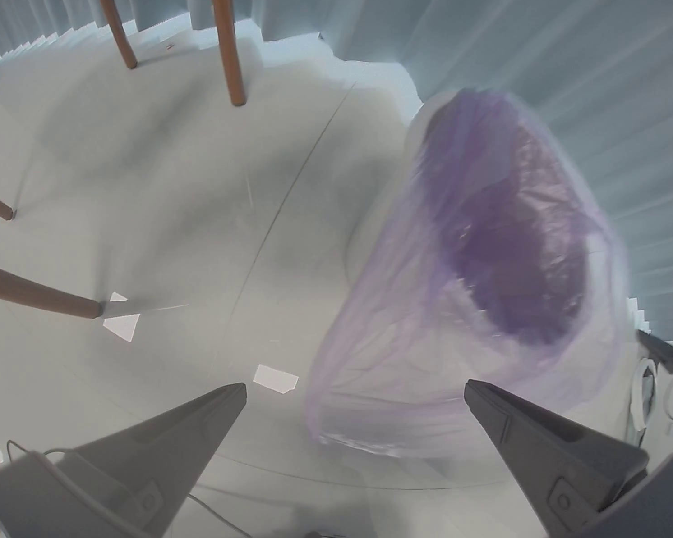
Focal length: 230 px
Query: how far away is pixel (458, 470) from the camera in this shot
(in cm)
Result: Its depth is about 32.9 cm.
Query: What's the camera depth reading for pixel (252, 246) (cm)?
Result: Approximately 32.9 cm.
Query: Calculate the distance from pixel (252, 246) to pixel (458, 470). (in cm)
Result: They're about 55.4 cm apart.
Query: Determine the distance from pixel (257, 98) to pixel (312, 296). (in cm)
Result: Roughly 38.0 cm in a straight line.
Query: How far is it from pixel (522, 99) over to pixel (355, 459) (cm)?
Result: Close to 75.3 cm.
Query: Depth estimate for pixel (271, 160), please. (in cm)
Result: Around 35.6 cm.
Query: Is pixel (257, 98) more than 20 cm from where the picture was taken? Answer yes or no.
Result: Yes
